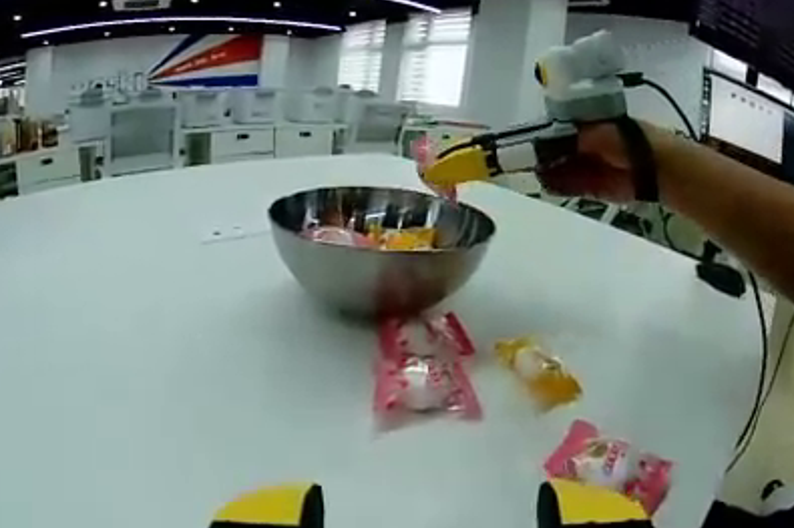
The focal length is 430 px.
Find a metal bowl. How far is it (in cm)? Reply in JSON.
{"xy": [366, 282], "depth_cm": 30.1}
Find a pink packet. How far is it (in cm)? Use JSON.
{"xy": [589, 458], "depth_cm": 21.9}
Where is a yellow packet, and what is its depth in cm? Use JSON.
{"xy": [541, 372], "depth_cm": 29.8}
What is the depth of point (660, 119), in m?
4.024
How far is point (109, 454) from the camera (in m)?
0.183
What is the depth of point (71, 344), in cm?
26.1
